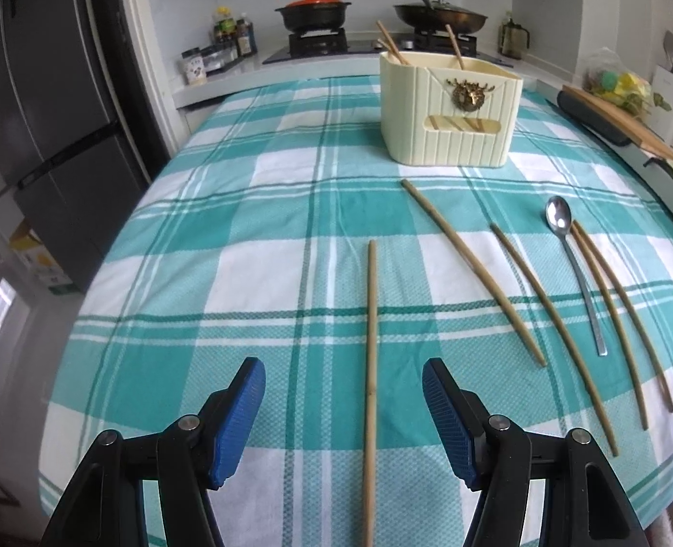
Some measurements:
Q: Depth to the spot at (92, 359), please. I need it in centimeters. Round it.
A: Looks like 19 cm.
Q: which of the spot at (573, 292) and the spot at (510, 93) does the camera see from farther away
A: The spot at (510, 93) is further.
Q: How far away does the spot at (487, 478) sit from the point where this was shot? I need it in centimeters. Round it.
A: The depth is 6 cm.
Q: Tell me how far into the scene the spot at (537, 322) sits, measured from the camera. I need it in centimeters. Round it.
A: Its depth is about 18 cm.
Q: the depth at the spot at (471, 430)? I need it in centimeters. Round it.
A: About 7 cm from the camera.
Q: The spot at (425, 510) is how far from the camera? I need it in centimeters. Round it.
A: Close to 12 cm.
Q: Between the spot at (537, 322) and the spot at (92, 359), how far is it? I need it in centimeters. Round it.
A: Roughly 37 cm.
